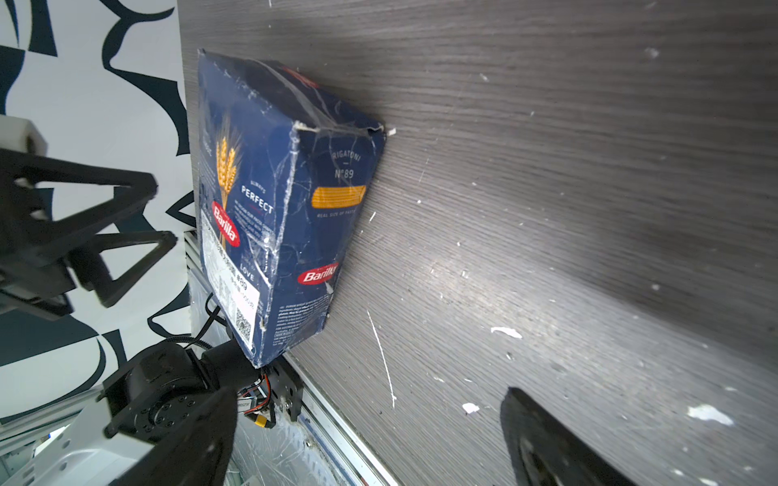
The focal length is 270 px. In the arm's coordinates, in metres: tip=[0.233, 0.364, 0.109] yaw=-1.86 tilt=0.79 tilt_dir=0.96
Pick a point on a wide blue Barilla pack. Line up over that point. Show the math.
Wide blue Barilla pack: at (269, 211)
Spot straight below the gripper: (484, 311)
Offset right in the picture ≈ -0.106 m
Offset up in the picture ≈ 0.052 m
Picture right, in the arm's axes = (cos(yaw), sin(yaw)) = (cos(-1.86), sin(-1.86)) = (-0.285, -0.958)
Picture up, in the arm's axes = (-sin(yaw), cos(yaw)) = (0.958, -0.285)
Move = offset right * picture right + offset up * picture up = -0.106 * (-0.285, -0.958) + 0.052 * (0.958, -0.285) = (0.080, 0.087) m
Goal = tip + move = (0.233, 0.364) + (0.080, 0.087) = (0.313, 0.451) m
Distance to move = sqrt(0.080^2 + 0.087^2) = 0.118 m
Lined up before moving (within 0.02 m)? 0.118 >= 0.02, so no
